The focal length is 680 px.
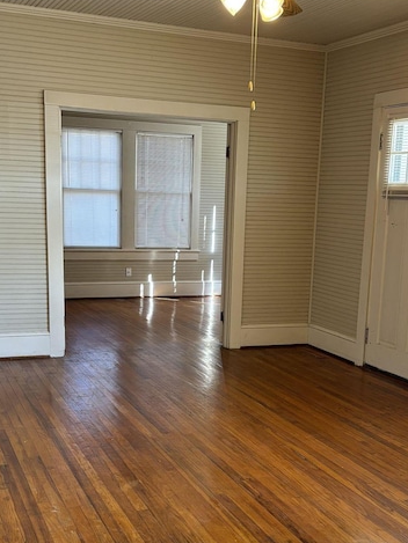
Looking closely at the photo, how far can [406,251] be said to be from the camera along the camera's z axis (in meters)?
5.85

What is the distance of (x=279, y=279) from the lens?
710 cm

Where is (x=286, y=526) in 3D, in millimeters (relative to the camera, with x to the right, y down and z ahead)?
(397, 1215, 3120)

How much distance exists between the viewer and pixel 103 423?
4500mm

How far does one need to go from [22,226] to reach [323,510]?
12.9ft

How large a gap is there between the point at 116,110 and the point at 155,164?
3862 millimetres

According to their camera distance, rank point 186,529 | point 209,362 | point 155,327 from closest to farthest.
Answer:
point 186,529 → point 209,362 → point 155,327

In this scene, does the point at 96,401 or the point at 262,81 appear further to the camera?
the point at 262,81

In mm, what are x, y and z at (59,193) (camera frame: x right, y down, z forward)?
(-1295, -686, 6207)

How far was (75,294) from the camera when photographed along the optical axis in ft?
32.3

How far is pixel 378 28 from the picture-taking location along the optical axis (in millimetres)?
6087

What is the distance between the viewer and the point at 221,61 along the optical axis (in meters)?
6.64

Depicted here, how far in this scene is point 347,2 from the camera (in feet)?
17.4

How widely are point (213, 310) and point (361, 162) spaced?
340 cm

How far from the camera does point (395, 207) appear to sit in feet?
19.7

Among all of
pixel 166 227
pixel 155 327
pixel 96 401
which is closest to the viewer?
pixel 96 401

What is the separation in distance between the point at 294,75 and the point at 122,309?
385 centimetres

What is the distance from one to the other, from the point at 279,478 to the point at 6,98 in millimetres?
4068

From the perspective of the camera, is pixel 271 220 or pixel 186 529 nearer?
pixel 186 529

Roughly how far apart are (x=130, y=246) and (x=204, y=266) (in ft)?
4.10

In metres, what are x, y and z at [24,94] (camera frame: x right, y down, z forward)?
(-1.54, -1.50, 6.03)

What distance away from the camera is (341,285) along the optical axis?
6.76 metres

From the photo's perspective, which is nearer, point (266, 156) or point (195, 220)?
point (266, 156)
